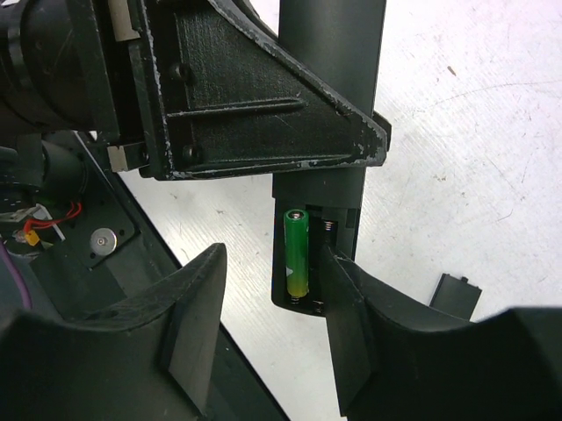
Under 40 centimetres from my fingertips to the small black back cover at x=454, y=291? Yes.
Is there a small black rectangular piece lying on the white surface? Yes, a small black rectangular piece is lying on the white surface at the right.
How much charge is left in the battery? The photo can't show how much charge the battery has left.
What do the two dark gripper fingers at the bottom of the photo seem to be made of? Black plastic or rubber
